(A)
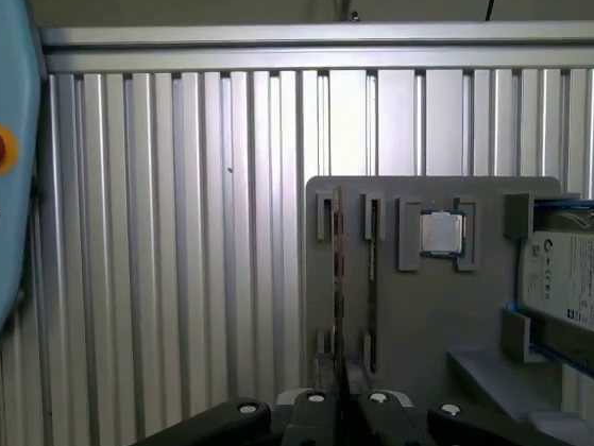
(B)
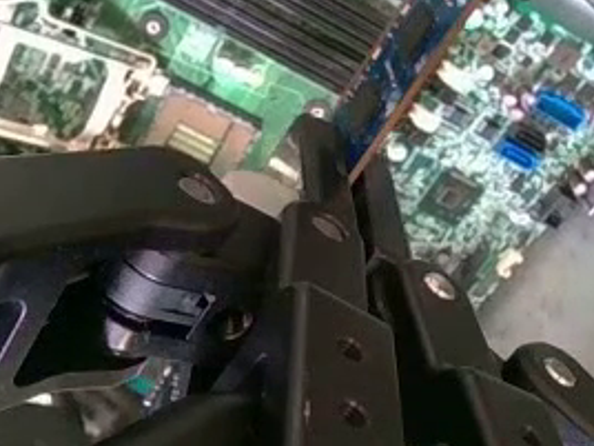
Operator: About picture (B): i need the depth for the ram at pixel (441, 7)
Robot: About 14 centimeters.
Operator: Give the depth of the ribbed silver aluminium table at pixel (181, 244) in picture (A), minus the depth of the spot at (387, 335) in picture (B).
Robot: 25 centimeters.
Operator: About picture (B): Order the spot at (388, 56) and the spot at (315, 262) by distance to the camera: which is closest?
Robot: The spot at (315, 262).
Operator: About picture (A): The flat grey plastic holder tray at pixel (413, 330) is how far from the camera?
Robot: About 34 centimeters.
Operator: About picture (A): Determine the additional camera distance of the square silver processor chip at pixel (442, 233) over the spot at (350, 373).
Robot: About 19 centimeters.
